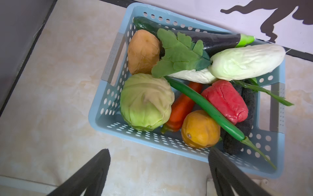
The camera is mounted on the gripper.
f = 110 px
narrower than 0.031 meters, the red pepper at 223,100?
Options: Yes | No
No
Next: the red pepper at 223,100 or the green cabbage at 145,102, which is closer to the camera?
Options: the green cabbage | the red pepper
the green cabbage
